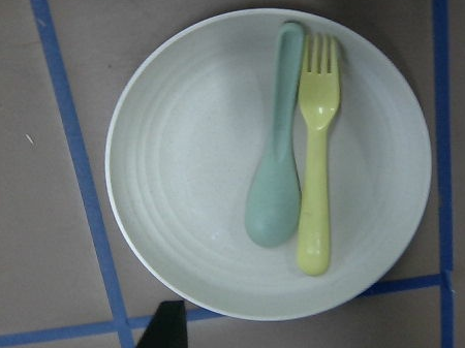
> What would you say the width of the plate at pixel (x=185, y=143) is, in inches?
8.1 inches
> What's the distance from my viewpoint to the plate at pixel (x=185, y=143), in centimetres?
31.5 centimetres
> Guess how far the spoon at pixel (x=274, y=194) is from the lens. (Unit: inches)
12.8 inches
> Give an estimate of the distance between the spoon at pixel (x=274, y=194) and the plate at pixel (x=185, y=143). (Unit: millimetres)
68 millimetres
